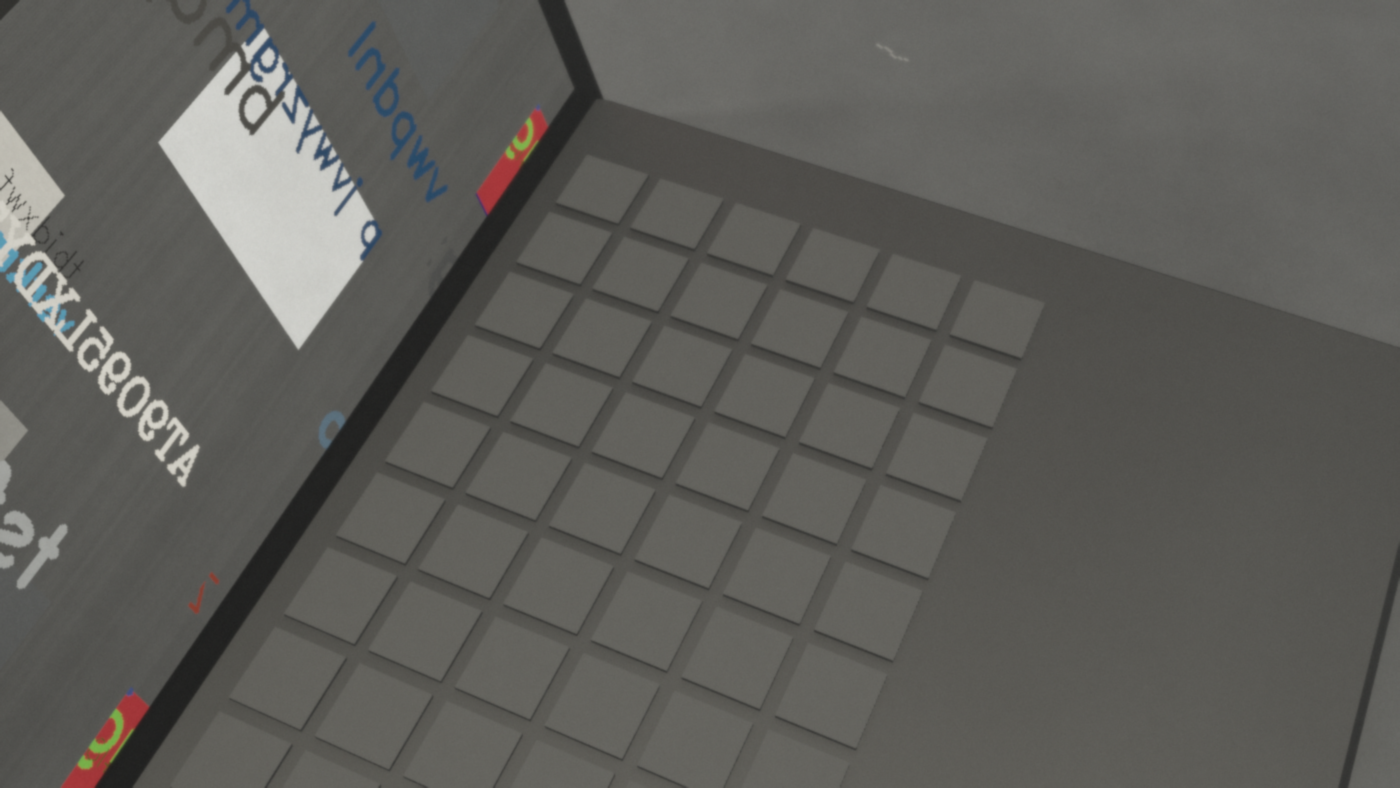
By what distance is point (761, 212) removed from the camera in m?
0.369

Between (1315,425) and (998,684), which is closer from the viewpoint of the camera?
(998,684)

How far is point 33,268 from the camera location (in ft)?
0.845

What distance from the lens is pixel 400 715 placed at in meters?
0.302

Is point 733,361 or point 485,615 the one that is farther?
point 733,361

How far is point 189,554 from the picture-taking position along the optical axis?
0.299m

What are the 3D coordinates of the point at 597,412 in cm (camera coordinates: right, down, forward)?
(-2.1, 0.4, 33.9)

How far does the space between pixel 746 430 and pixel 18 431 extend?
0.462ft

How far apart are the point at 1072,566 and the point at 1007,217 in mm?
100

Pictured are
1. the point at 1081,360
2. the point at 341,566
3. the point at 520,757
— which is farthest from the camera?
the point at 1081,360

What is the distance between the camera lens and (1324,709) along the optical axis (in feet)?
0.978

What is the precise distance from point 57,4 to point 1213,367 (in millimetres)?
232

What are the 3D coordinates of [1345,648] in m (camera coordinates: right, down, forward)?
(0.121, 0.048, 0.305)

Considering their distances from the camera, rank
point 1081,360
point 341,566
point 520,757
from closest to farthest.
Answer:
point 520,757, point 341,566, point 1081,360

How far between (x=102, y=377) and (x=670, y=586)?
4.39 inches

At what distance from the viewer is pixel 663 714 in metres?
0.301

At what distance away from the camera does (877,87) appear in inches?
16.06

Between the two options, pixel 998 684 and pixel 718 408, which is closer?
pixel 998 684

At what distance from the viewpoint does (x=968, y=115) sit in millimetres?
402

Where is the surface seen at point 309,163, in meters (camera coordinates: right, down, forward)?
(-0.074, -0.044, 0.308)

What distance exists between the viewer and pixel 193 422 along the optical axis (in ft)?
0.964

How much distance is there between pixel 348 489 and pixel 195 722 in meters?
0.055

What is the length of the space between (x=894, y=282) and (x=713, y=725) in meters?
0.110
